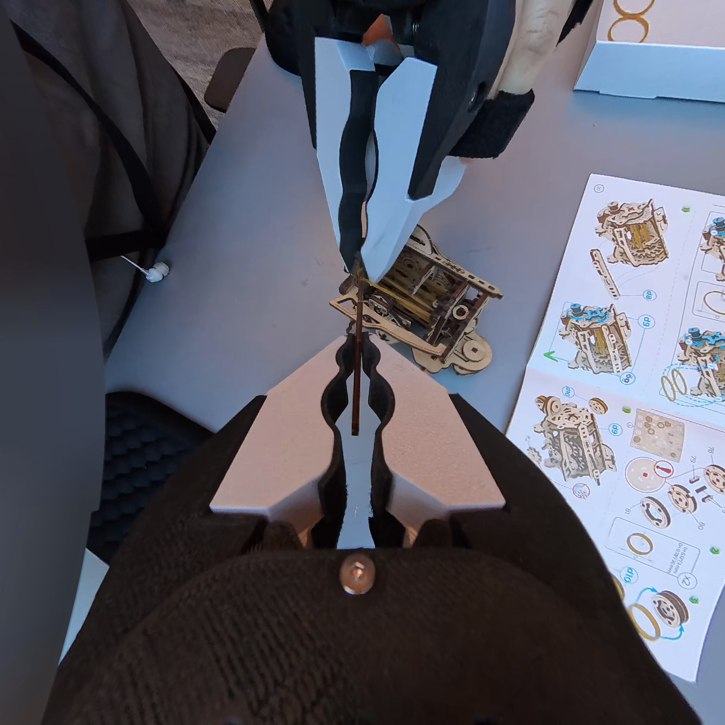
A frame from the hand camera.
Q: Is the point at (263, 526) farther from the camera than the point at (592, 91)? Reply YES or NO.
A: NO.
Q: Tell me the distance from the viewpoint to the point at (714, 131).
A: Approximately 216 mm.
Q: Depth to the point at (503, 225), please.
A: Approximately 236 mm.
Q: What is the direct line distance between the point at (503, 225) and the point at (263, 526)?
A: Approximately 258 mm.
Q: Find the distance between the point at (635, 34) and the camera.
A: Approximately 234 mm.
